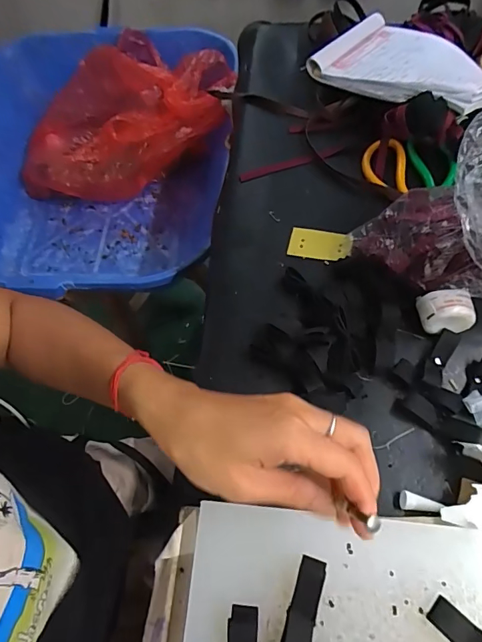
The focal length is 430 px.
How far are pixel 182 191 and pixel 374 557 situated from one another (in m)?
0.73

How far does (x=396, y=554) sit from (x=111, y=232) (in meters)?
0.75

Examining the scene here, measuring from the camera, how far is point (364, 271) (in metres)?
0.42

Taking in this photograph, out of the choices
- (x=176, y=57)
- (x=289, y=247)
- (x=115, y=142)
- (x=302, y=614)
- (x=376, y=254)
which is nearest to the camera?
(x=302, y=614)

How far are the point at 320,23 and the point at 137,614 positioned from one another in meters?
0.77

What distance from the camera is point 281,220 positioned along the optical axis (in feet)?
1.62

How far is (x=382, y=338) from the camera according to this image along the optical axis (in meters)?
0.40

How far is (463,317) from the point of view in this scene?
0.38 metres

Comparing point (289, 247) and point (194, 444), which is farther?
point (289, 247)

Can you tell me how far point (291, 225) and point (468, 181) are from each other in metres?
0.21

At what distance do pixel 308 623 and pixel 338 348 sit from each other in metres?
0.21

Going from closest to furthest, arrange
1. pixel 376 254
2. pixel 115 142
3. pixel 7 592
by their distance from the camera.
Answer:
pixel 7 592
pixel 376 254
pixel 115 142

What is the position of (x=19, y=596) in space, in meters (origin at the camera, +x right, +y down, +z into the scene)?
(-0.123, 0.153, 0.237)

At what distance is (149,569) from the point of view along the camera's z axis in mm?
407

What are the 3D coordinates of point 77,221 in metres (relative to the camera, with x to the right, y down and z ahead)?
(-0.334, -0.202, 0.873)

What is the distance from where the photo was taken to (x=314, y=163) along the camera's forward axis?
1.692ft

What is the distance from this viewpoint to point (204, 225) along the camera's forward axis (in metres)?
0.78

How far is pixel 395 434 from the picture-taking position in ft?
1.23

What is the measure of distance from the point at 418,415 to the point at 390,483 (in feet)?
0.21

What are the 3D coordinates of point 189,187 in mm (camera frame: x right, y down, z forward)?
(-100, -261, 840)

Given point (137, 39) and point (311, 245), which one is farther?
point (137, 39)

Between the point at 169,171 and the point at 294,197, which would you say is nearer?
the point at 294,197

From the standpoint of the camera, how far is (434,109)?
435 millimetres
